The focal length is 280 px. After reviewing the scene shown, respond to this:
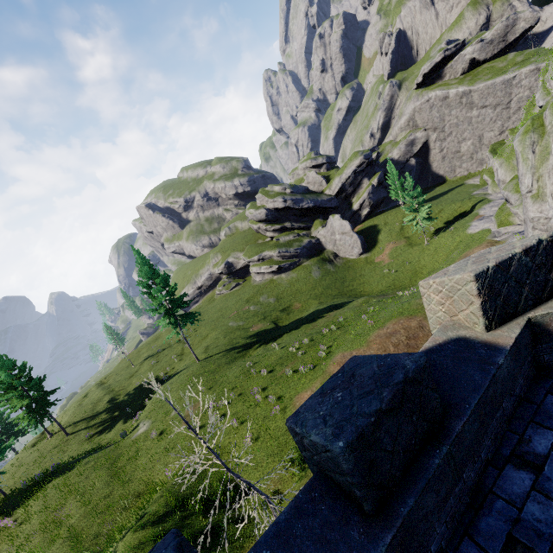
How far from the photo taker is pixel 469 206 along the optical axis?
43.4 m

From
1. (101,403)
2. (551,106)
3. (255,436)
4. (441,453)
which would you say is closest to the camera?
(441,453)

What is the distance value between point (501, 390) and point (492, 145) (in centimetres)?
5950

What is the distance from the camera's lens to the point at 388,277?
1624 inches

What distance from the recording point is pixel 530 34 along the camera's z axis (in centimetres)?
4969

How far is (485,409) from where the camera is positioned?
10.6 feet

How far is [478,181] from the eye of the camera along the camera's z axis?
5075 centimetres

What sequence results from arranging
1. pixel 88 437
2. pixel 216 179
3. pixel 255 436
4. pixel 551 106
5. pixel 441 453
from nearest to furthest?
pixel 441 453 < pixel 255 436 < pixel 551 106 < pixel 88 437 < pixel 216 179

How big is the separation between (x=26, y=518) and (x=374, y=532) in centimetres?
2905

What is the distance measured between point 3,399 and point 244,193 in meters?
62.5

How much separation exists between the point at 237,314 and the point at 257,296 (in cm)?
564

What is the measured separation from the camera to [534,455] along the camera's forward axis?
10.9 ft

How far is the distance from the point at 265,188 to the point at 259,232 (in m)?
9.31

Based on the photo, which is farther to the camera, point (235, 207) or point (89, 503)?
point (235, 207)

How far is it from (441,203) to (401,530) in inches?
2197

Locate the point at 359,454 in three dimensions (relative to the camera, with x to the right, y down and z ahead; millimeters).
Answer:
(713, 1534, 2389)

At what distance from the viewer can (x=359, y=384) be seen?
10.1ft

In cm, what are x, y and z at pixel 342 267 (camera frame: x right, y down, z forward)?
(1195, -164, 4997)

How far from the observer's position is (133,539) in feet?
43.9

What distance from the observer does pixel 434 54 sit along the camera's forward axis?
53.8 metres

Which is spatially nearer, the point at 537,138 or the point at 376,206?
the point at 537,138

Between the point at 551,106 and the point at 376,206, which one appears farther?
the point at 376,206

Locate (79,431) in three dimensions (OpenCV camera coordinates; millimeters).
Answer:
(-23519, 18476, 32938)
